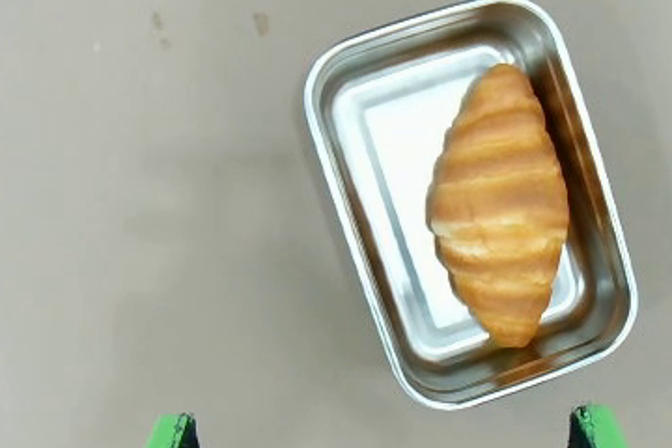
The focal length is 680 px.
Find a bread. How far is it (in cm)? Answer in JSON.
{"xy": [497, 195], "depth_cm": 32.2}
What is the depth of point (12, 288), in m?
0.364
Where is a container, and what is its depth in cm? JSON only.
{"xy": [385, 90], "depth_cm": 35.6}
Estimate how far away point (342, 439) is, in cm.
37.8
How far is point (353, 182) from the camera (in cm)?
36.1
